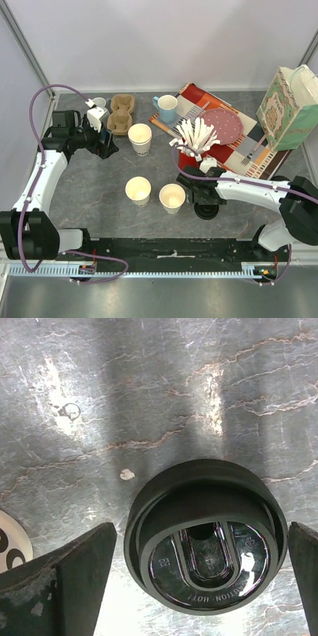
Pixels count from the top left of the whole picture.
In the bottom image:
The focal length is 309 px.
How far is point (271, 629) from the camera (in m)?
0.23
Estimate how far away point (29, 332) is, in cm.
13.2
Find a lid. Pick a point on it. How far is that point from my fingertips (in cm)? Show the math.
Where the fingertips would meet: pixel (201, 530), depth ≈ 14.9 cm
Lid: pixel (205, 536), depth ≈ 15.3 cm
Ahead = object depth − fingertip depth = 15.3 − 14.9 = 0.4 cm
Right of the fingertips ≈ 0.2 cm
Down from the fingertips ≈ 0.4 cm
Distance = √(ahead² + right² + down²) = √(0.4² + 0.2² + 0.4²) = 0.6 cm
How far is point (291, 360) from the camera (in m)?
0.15
